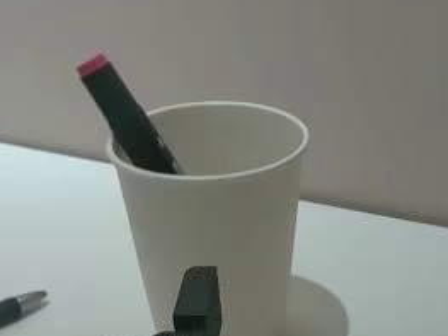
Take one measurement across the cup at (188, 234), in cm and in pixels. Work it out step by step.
Physical size ≈ 7.2 cm
Endpoints: (132, 227), (292, 248)
Size in pixels = √((292 - 132)² + (248 - 227)²) = 161 px
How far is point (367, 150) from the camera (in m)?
0.461
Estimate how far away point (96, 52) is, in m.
0.515
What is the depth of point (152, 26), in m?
0.486
